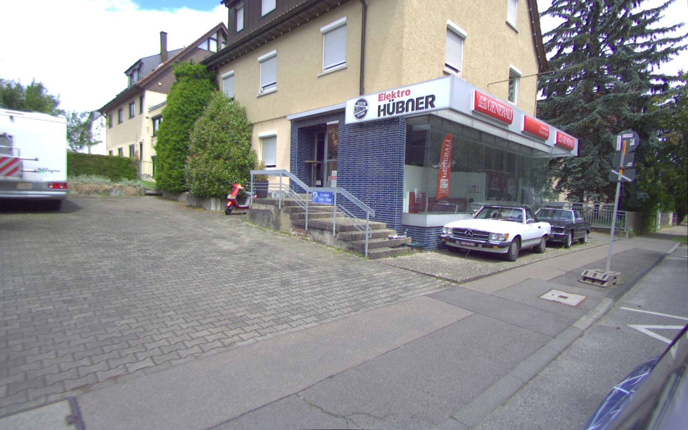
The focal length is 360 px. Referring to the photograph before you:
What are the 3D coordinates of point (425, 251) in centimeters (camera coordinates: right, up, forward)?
(219, -98, 899)

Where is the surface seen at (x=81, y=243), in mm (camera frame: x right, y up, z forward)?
(-5111, -622, 7038)

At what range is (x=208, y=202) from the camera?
45.4ft

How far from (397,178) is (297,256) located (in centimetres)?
373

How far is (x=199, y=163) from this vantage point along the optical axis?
44.4 ft

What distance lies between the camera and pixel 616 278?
668 centimetres

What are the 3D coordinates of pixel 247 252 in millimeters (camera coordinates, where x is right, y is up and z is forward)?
(-1904, -834, 7328)

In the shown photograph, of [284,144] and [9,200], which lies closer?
[9,200]

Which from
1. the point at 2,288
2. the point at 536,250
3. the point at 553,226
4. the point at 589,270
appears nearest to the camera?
the point at 2,288

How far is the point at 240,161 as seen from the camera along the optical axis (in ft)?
44.9

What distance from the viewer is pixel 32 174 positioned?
9.65 m

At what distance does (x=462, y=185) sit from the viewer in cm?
1199

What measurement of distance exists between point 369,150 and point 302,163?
3454mm

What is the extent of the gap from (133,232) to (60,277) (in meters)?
3.65

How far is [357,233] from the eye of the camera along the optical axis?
27.5 ft

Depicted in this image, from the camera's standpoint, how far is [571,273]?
737 centimetres

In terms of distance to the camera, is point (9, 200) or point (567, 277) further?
point (9, 200)

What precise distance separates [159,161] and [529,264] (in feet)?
50.0

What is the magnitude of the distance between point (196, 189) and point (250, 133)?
307cm

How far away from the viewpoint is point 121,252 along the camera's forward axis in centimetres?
659

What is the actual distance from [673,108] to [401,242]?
714 inches

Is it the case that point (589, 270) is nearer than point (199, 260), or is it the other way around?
point (199, 260)

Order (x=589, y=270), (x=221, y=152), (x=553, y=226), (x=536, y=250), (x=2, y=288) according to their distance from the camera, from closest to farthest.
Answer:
(x=2, y=288), (x=589, y=270), (x=536, y=250), (x=553, y=226), (x=221, y=152)
